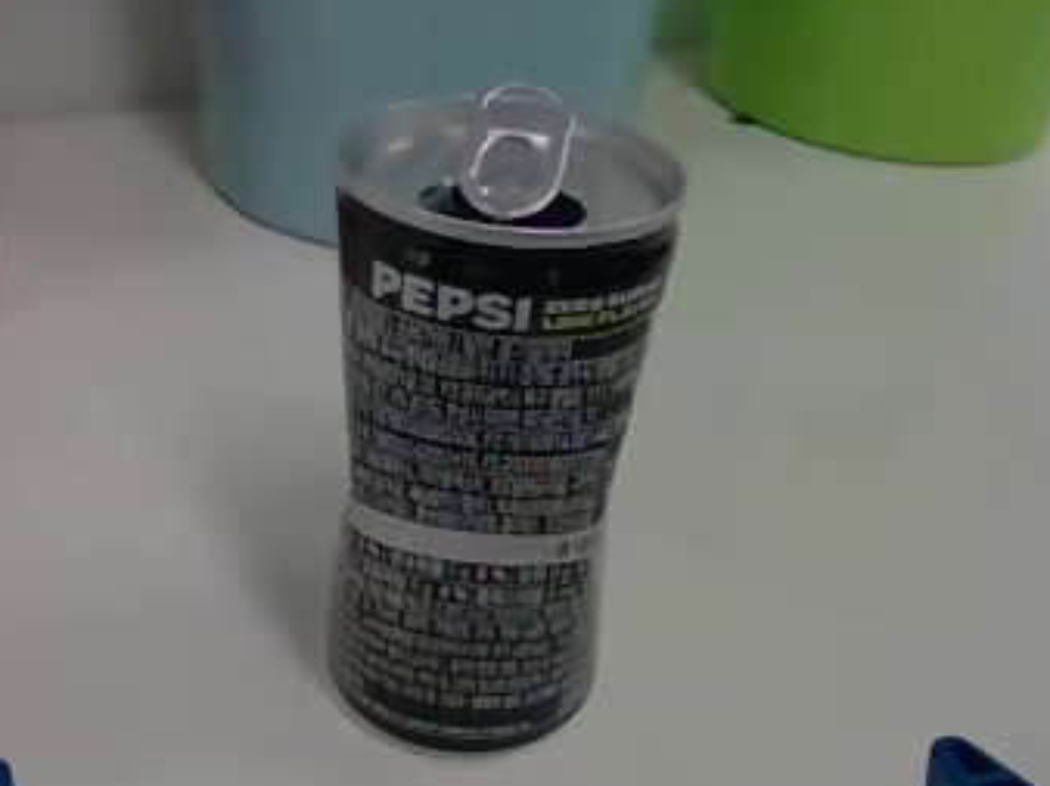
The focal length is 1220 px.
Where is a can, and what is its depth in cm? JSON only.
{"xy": [498, 414], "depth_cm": 17.4}
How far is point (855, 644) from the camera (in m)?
0.244
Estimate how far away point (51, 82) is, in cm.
44.8
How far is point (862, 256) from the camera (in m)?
0.409
